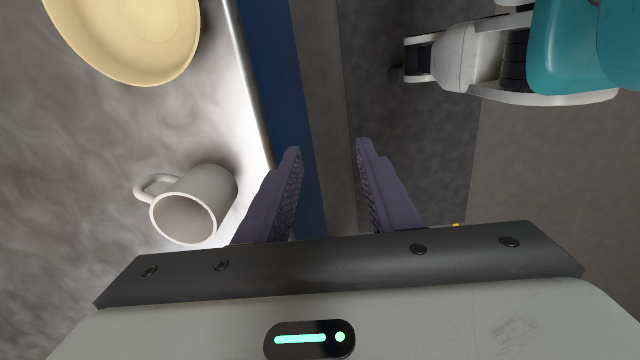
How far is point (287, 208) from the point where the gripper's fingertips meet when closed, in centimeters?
8.2

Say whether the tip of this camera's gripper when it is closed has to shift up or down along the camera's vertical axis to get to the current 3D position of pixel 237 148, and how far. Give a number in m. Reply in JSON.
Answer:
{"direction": "up", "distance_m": 0.024}

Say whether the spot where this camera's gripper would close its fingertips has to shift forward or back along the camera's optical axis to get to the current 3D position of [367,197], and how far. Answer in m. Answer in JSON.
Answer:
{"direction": "back", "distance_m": 0.060}

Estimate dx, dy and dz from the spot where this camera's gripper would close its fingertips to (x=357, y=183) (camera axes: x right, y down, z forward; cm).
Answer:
(19.1, 3.9, 110.6)

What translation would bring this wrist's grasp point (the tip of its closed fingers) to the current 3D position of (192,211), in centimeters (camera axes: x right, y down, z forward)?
(-19.3, 6.7, 15.4)

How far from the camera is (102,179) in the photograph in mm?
380

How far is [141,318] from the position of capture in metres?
0.06

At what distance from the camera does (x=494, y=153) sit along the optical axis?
1227mm

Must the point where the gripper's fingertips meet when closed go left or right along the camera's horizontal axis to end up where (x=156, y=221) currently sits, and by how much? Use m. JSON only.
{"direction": "left", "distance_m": 0.208}

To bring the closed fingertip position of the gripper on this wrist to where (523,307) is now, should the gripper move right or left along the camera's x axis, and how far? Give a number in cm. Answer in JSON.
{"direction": "right", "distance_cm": 3.4}

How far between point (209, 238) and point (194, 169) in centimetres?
9.9

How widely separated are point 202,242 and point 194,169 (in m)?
0.10

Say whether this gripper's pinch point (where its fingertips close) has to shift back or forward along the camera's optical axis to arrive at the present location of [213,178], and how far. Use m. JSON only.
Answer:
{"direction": "forward", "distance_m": 0.120}

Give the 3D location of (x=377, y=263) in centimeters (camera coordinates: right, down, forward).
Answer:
(1.6, 2.3, 6.7)

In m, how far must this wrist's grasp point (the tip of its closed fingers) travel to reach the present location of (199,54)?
0.22

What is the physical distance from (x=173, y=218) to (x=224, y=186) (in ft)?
0.26

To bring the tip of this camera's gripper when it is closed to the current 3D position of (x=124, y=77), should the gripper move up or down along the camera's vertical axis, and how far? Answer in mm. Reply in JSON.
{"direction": "up", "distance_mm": 90}

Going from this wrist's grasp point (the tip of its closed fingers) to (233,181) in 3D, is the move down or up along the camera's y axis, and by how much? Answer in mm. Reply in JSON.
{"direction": "down", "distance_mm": 23}

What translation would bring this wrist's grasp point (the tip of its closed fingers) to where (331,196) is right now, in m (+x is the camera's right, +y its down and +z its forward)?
(0.056, 0.112, 1.163)

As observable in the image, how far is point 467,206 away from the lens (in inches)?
54.01
